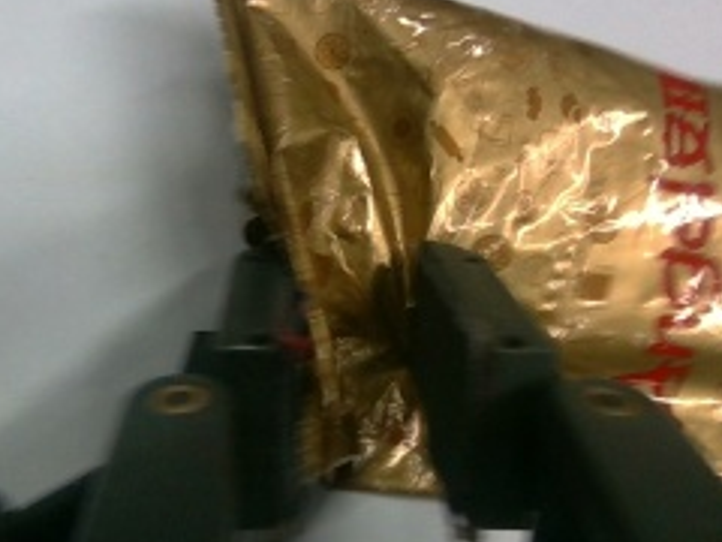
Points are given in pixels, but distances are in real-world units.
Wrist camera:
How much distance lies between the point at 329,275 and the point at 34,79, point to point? 0.070 metres
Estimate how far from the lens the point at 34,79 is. 0.115 metres
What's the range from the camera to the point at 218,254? 0.113 metres
